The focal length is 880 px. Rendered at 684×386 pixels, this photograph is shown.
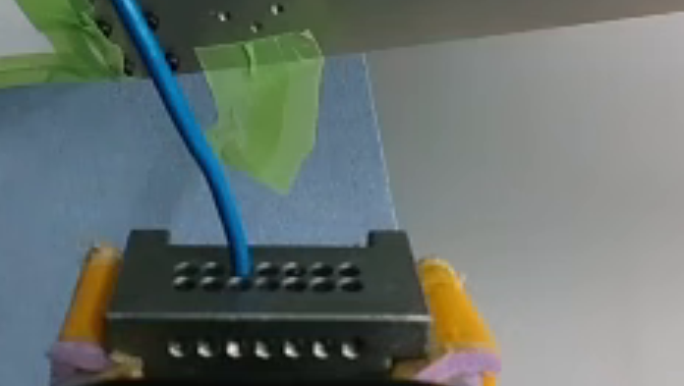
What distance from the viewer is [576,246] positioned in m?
0.714

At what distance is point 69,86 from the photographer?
63.6 cm

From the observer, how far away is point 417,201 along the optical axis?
70.8 cm

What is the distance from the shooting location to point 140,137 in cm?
65.8

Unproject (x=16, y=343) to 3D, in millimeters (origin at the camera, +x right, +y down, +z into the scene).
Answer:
(-273, 126, 729)

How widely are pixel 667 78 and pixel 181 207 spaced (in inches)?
14.46

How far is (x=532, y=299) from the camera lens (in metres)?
0.737

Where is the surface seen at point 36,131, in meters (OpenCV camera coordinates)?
(-0.230, -0.046, 0.651)

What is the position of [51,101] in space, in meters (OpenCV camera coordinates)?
(-0.216, -0.068, 0.641)

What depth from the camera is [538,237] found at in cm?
71.2

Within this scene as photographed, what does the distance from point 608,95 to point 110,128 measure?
1.198 feet

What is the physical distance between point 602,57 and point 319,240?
0.248m

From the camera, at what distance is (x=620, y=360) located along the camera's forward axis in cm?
75.9

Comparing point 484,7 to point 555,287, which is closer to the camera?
point 484,7

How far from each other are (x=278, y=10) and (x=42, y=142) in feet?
0.900

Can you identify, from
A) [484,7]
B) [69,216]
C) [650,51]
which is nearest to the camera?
[484,7]

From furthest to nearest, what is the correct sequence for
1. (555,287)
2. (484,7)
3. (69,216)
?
(555,287)
(69,216)
(484,7)

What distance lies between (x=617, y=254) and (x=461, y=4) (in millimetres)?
335

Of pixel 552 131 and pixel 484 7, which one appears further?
pixel 552 131

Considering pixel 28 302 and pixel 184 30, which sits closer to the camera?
pixel 184 30

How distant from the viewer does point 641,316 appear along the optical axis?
74.0cm

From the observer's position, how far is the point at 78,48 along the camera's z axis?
1.664 ft

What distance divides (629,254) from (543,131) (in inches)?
4.94
